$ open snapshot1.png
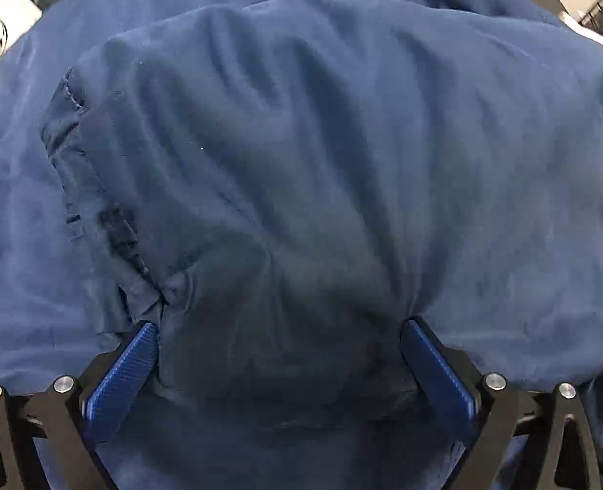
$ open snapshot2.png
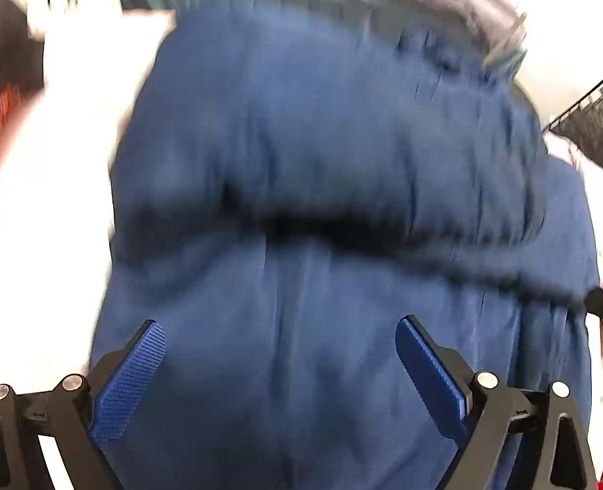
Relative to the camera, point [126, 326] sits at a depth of 7 inches.
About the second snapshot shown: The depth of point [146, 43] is 10 inches.
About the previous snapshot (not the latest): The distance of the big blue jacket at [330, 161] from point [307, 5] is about 3 inches.
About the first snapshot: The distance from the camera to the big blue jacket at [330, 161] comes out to 4 inches.
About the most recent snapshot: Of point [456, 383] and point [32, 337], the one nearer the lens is point [456, 383].
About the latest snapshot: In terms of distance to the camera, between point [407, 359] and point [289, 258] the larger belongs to point [289, 258].
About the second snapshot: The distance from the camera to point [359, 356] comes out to 8 inches.
